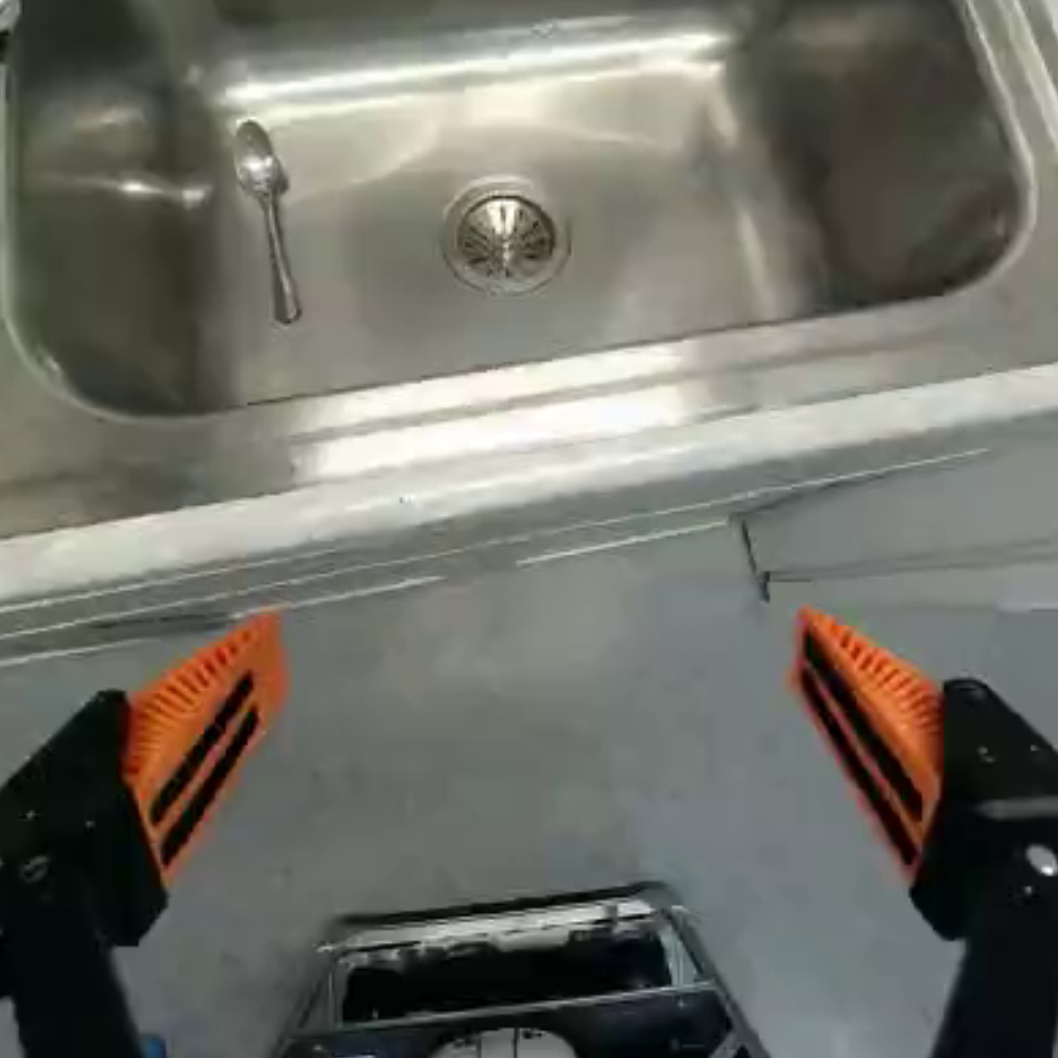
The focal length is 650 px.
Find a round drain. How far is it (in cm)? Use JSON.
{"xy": [504, 248], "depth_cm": 56.4}
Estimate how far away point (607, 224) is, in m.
0.569
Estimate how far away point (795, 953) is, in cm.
103.7
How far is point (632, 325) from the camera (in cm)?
55.1
